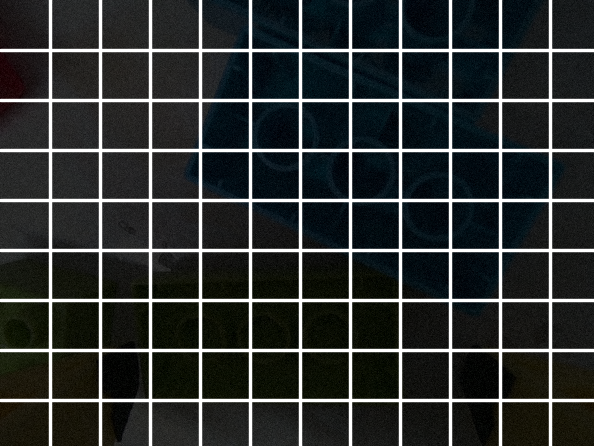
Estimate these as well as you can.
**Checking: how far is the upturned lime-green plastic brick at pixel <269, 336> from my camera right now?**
Around 0.094 meters.

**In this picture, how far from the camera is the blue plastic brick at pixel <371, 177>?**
Around 0.086 meters.

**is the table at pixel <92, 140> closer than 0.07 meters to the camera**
No.

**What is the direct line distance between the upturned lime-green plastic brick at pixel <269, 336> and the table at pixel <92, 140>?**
Around 0.073 meters.

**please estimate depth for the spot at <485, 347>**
Around 0.086 meters.

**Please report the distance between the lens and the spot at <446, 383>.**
Around 0.094 meters.

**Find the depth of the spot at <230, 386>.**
Around 0.095 meters.

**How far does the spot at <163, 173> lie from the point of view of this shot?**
Around 0.099 meters.

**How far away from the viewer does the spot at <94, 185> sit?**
Around 0.102 meters.

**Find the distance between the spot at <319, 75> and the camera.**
Around 0.076 meters.

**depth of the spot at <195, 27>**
Around 0.093 meters.

